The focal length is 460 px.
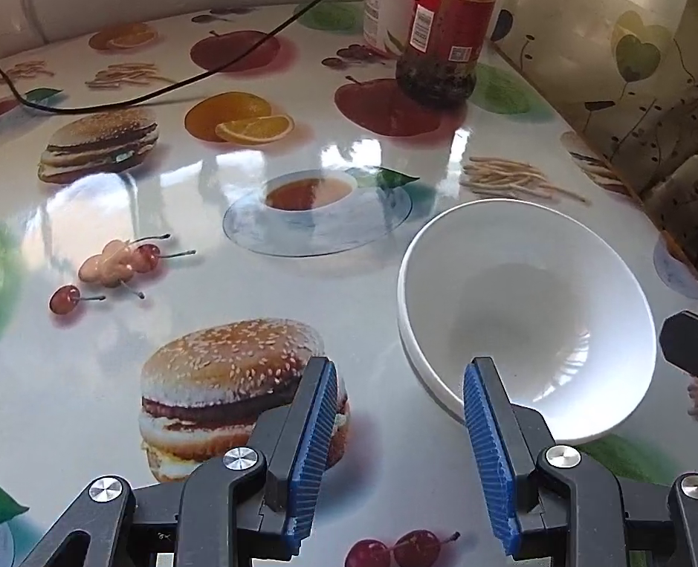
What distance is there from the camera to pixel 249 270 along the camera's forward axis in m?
0.234

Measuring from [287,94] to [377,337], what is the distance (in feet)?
0.695

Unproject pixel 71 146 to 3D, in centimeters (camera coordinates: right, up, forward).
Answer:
(-20.4, 9.4, 27.6)

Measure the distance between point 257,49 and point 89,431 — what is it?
339 millimetres

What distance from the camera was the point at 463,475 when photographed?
18.3cm

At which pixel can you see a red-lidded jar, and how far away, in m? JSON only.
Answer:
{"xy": [455, 16], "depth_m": 0.271}

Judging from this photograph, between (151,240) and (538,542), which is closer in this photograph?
(538,542)

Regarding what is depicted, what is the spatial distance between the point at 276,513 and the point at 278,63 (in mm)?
364

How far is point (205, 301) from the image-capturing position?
8.67 inches

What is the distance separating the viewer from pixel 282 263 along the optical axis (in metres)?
0.238

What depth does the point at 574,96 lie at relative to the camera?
42.6cm

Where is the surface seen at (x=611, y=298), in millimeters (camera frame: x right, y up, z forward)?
(116, -8, 179)

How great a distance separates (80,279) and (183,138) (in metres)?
0.124

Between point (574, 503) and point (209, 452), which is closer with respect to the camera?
point (574, 503)

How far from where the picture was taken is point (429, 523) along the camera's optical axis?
17.0 centimetres

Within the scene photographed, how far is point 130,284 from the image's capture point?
8.67 inches

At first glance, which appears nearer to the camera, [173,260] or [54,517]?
[54,517]

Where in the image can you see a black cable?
[139, 99]

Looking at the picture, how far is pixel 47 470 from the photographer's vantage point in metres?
0.161
